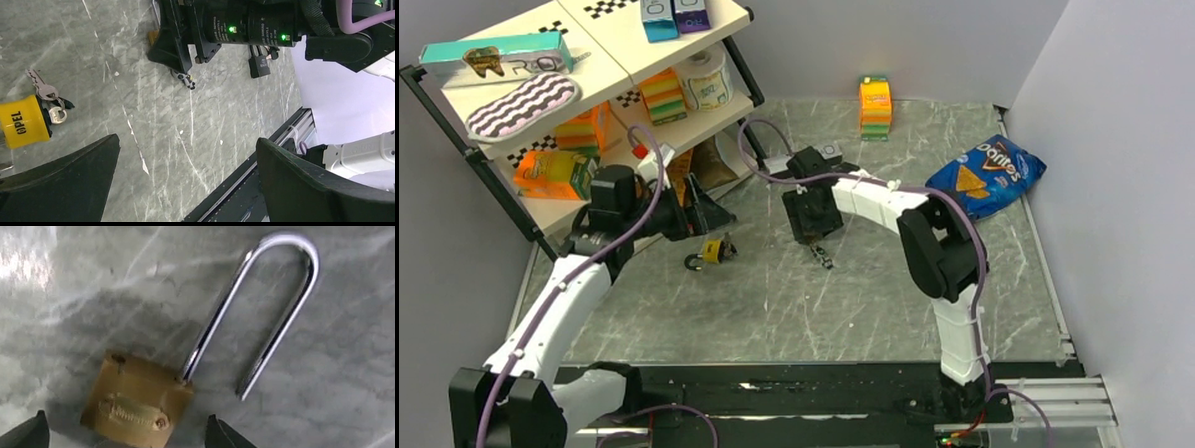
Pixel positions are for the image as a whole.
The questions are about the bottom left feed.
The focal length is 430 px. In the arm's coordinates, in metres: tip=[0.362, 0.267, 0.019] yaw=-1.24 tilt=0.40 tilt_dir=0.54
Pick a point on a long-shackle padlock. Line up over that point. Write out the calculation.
Long-shackle padlock: pixel (134, 402)
Spot straight below the gripper: (124, 425)
Offset right in the picture ~ 0.005 m
Offset up in the picture ~ 0.014 m
Picture right, in the arm's axes = (cos(yaw), sin(yaw)) = (cos(-1.24), sin(-1.24)) = (0.325, -0.946)
Picture up, in the arm's axes = (-sin(yaw), cos(yaw)) = (0.946, 0.325)
Move = offset right * picture right + offset up * picture up = 0.005 * (0.325, -0.946) + 0.014 * (0.946, 0.325) = (0.015, 0.000) m
Target = tip + move = (0.362, 0.267) + (0.015, 0.000) = (0.377, 0.267) m
Length of the move = sqrt(0.015**2 + 0.000**2) = 0.015 m
Lined up before moving (within 0.02 m)? 0.015 < 0.02, so yes
